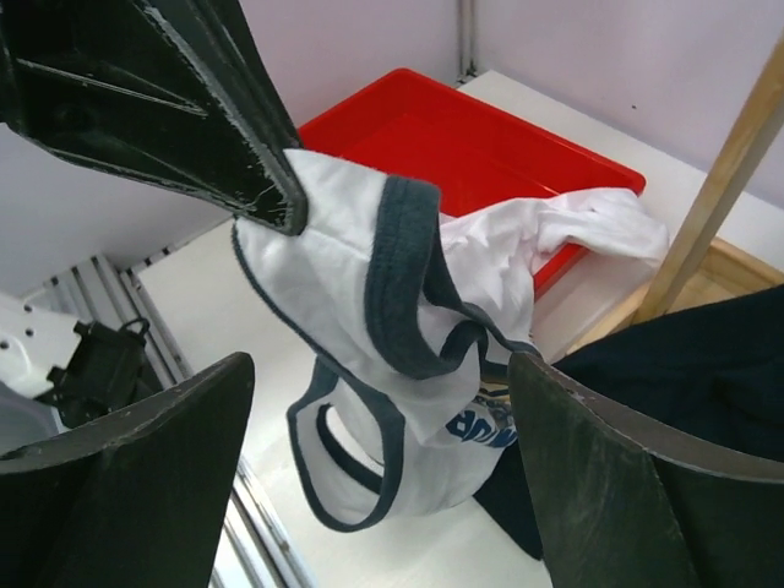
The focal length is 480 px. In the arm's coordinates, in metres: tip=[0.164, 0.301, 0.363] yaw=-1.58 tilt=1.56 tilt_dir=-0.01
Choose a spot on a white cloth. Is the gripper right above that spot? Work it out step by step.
White cloth: pixel (409, 299)
Going straight down, the gripper lands at: (379, 363)
Gap right in the image: about 0.011 m
Gap up in the image: about 0.007 m
Image right, in the arm's axes = (cos(yaw), sin(yaw)) = (cos(-1.58), sin(-1.58)) = (-0.009, -1.000)
Image up, in the arm's axes = (-sin(yaw), cos(yaw)) = (1.000, -0.009)
Move = gap right * image right + gap up * image up = 0.011 * (-0.009, -1.000) + 0.007 * (1.000, -0.009) = (0.007, -0.011) m
Target = tip + move = (0.164, 0.301) + (0.007, -0.011) = (0.171, 0.290) m
Length of the move = sqrt(0.007^2 + (-0.011)^2) = 0.013 m
Lined up (within 0.02 m)? 0.013 < 0.02, so yes
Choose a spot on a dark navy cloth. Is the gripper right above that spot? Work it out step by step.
Dark navy cloth: pixel (701, 370)
Going straight down, the gripper lands at: (379, 363)
Gap right in the image: about 0.227 m
Gap up in the image: about 0.114 m
Image right, in the arm's axes = (cos(yaw), sin(yaw)) = (cos(-1.58), sin(-1.58)) = (-0.009, -1.000)
Image up, in the arm's axes = (-sin(yaw), cos(yaw)) = (1.000, -0.009)
Move = gap right * image right + gap up * image up = 0.227 * (-0.009, -1.000) + 0.114 * (1.000, -0.009) = (0.112, -0.228) m
Target = tip + move = (0.164, 0.301) + (0.112, -0.228) = (0.276, 0.073) m
Length of the move = sqrt(0.112^2 + (-0.228)^2) = 0.254 m
Lined up (within 0.02 m)? 0.254 >= 0.02, so no
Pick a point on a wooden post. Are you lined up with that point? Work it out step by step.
Wooden post: pixel (761, 119)
Going straight down, the gripper lands at: (379, 363)
Gap right in the image: about 0.234 m
Gap up in the image: about 0.200 m
Image right, in the arm's axes = (cos(yaw), sin(yaw)) = (cos(-1.58), sin(-1.58)) = (-0.009, -1.000)
Image up, in the arm's axes = (-sin(yaw), cos(yaw)) = (1.000, -0.009)
Move = gap right * image right + gap up * image up = 0.234 * (-0.009, -1.000) + 0.200 * (1.000, -0.009) = (0.198, -0.236) m
Target = tip + move = (0.164, 0.301) + (0.198, -0.236) = (0.362, 0.065) m
Length of the move = sqrt(0.198^2 + (-0.236)^2) = 0.308 m
Lined up (within 0.02 m)? 0.308 >= 0.02, so no
